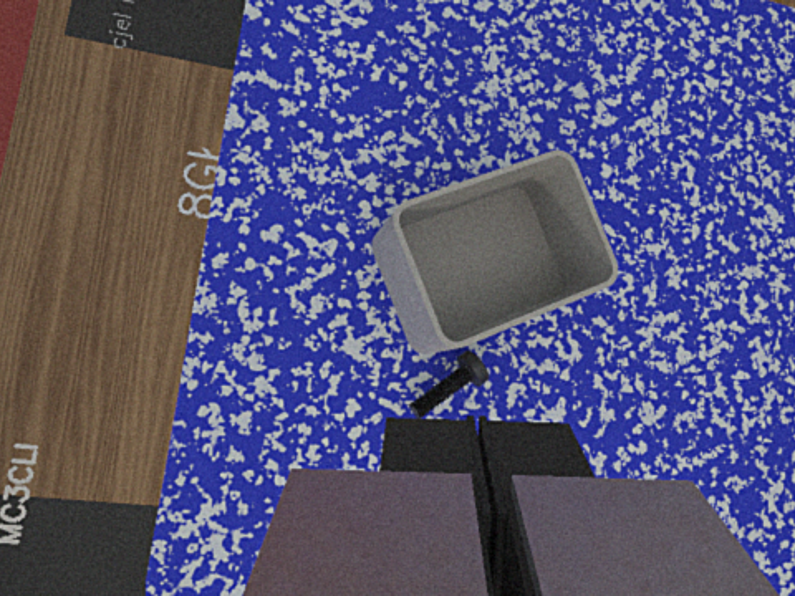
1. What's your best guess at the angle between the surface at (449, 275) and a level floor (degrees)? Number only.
0
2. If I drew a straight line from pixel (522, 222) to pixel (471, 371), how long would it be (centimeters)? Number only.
9.0
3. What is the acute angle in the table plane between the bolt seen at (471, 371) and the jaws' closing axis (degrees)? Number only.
37
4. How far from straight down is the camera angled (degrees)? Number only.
14
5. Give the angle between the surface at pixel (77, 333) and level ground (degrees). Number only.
0
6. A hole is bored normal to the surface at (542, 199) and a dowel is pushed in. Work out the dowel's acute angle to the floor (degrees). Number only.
0
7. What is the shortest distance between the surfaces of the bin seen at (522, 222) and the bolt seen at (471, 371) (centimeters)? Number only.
0.5
